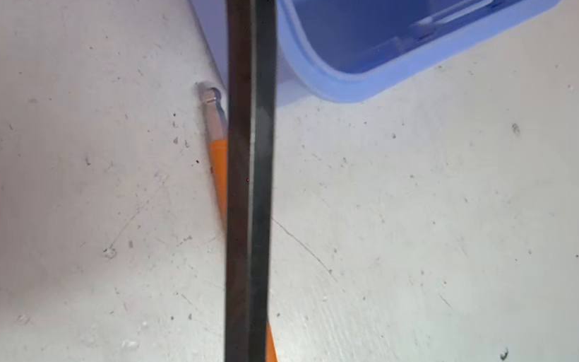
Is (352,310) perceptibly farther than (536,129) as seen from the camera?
No

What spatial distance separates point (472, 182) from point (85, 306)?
21.5cm

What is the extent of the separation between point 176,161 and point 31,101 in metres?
0.06

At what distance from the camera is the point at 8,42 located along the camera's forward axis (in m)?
0.17

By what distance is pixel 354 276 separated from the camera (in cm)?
24.3

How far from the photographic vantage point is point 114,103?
190mm

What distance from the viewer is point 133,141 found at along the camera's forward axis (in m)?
0.19

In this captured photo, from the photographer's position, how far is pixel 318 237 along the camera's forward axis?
0.23 metres

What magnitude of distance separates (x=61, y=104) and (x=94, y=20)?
36 mm

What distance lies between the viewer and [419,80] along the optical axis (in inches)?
10.65

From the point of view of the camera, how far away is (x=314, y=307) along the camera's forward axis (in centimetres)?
23.1

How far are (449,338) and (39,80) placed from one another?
9.26 inches

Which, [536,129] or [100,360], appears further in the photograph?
[536,129]

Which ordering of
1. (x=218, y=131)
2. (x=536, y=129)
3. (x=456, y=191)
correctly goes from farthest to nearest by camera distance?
1. (x=536, y=129)
2. (x=456, y=191)
3. (x=218, y=131)

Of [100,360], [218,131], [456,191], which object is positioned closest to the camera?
[100,360]

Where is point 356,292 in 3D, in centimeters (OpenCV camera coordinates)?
(3.1, 5.1, 24.3)

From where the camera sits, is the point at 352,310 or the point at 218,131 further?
the point at 352,310

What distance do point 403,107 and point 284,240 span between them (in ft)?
0.32

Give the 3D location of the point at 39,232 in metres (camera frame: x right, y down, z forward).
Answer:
(-0.097, 0.019, 0.174)

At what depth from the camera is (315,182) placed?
235 millimetres

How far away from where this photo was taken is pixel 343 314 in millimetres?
239

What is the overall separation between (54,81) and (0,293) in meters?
0.08

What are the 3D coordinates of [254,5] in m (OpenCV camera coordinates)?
(-0.005, -0.024, 0.069)
